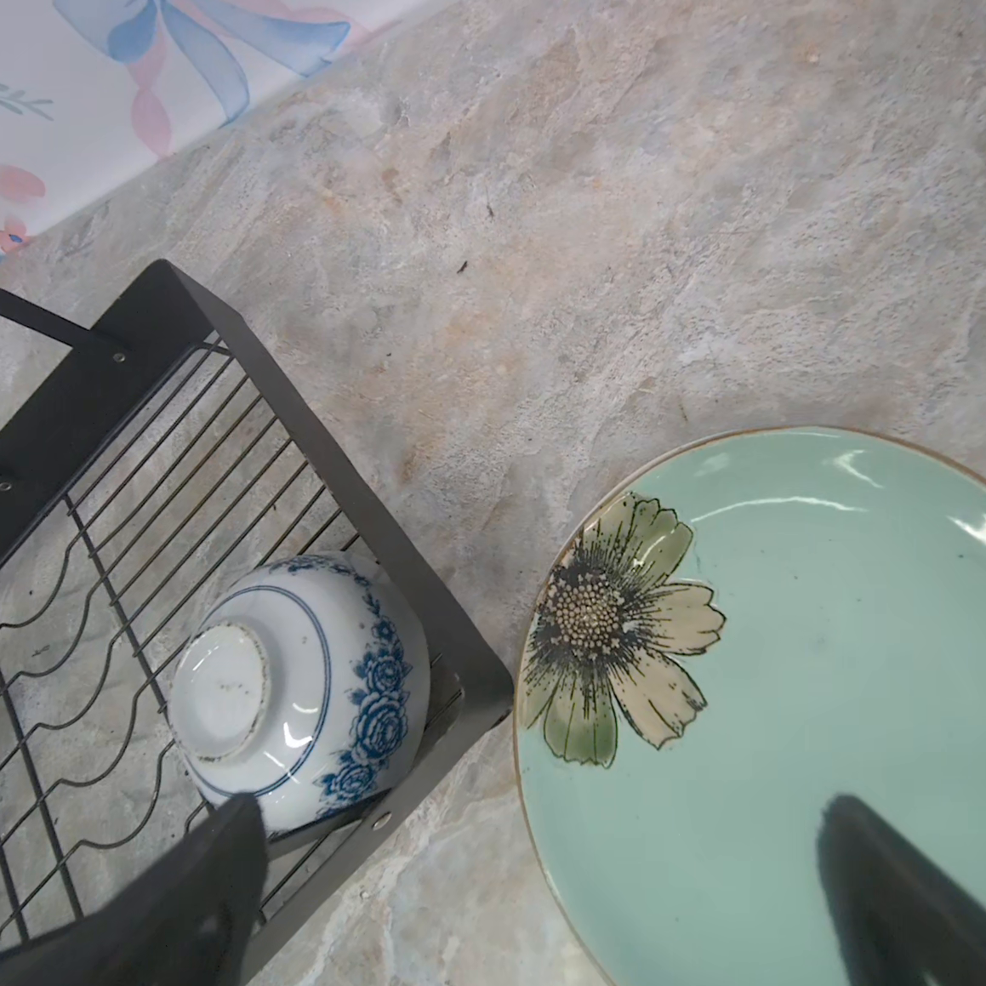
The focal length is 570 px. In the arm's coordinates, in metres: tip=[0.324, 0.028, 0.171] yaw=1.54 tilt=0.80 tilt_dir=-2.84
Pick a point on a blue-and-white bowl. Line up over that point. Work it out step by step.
Blue-and-white bowl: pixel (308, 689)
Going straight down, the gripper lands at: (652, 739)
Offset right in the picture ≈ -0.109 m
Offset up in the picture ≈ 0.020 m
Picture right, in the arm's axes = (cos(yaw), sin(yaw)) = (cos(1.54), sin(1.54)) = (0.031, 1.000)
Picture up, in the arm's axes = (-sin(yaw), cos(yaw)) = (-1.000, 0.031)
Move = offset right * picture right + offset up * picture up = -0.109 * (0.031, 1.000) + 0.020 * (-1.000, 0.031) = (-0.023, -0.108) m
Target = tip + move = (0.324, 0.028) + (-0.023, -0.108) = (0.301, -0.080) m
Distance to move = sqrt((-0.023)^2 + (-0.108)^2) = 0.110 m
Lined up to begin with (within 0.02 m)? 0.110 >= 0.02, so no
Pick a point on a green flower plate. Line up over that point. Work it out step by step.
Green flower plate: pixel (920, 698)
Going straight down, the gripper lands at: (652, 739)
Offset right in the picture ≈ 0.095 m
Offset up in the picture ≈ 0.015 m
Picture right, in the arm's axes = (cos(yaw), sin(yaw)) = (cos(1.54), sin(1.54)) = (0.031, 1.000)
Picture up, in the arm's axes = (-sin(yaw), cos(yaw)) = (-1.000, 0.031)
Move = offset right * picture right + offset up * picture up = 0.095 * (0.031, 1.000) + 0.015 * (-1.000, 0.031) = (-0.012, 0.095) m
Target = tip + move = (0.324, 0.028) + (-0.012, 0.095) = (0.312, 0.123) m
Distance to move = sqrt((-0.012)^2 + 0.095^2) = 0.096 m
Lined up to begin with (within 0.02 m)? 0.096 >= 0.02, so no
